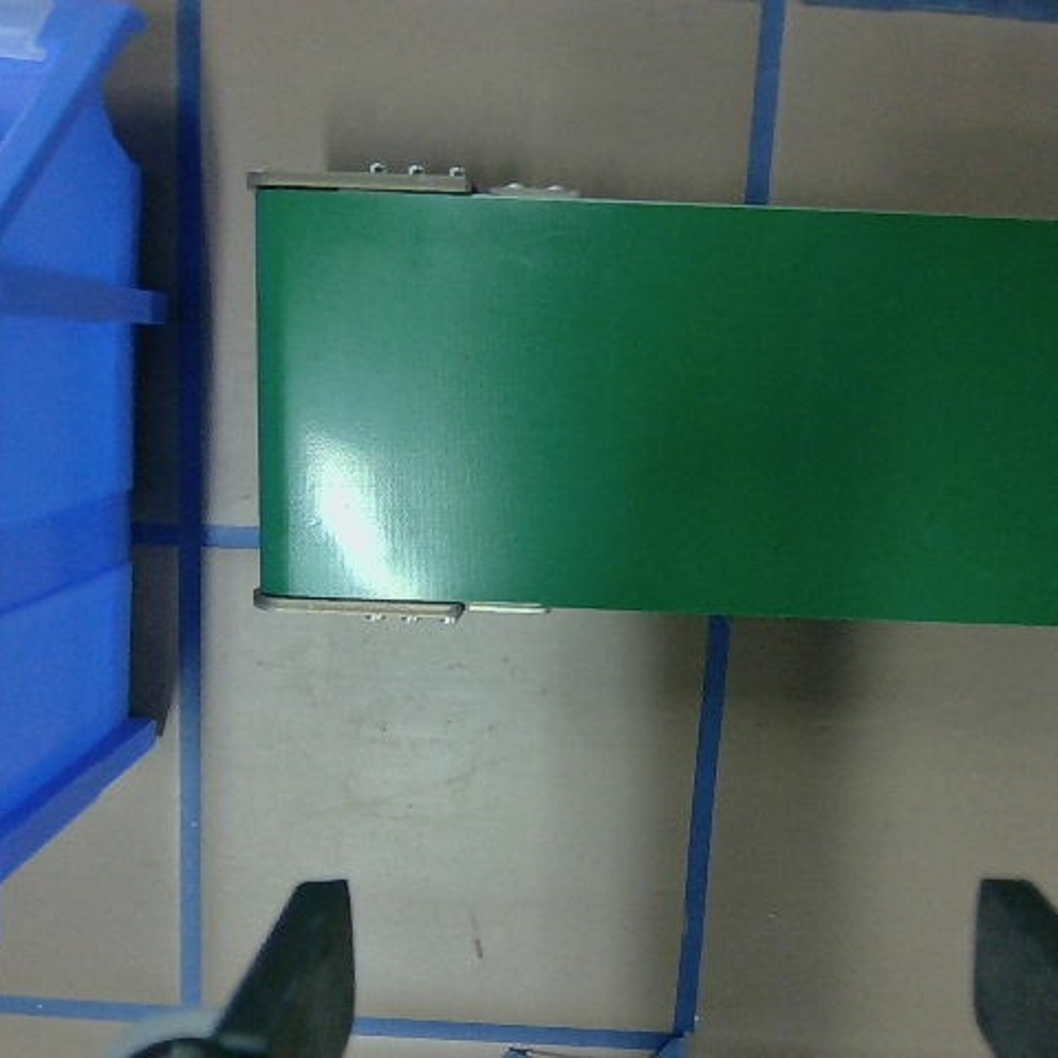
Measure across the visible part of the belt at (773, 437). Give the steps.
Actual size: about 14.9 cm
Opposite edges: (767, 615), (783, 209)
Size in pixels = sqrt((783 - 767)^2 + (615 - 209)^2) = 406 px
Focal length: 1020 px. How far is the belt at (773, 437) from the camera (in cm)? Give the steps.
Depth = focal length * actual size / size in pixels = 1020 * 14.9 / 406 = 37.4 cm
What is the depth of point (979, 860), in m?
0.484
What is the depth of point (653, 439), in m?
0.380
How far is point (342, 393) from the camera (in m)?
0.377
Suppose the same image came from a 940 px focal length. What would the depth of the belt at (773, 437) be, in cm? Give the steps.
Depth = focal length * actual size / size in pixels = 940 * 14.9 / 406 = 34.5 cm
